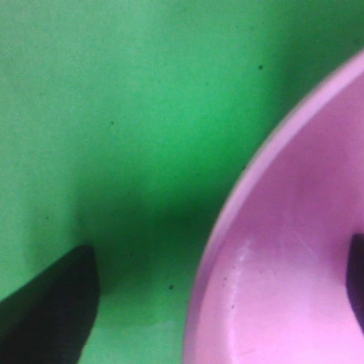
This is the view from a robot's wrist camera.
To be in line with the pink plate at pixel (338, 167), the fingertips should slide 3.4 cm right.
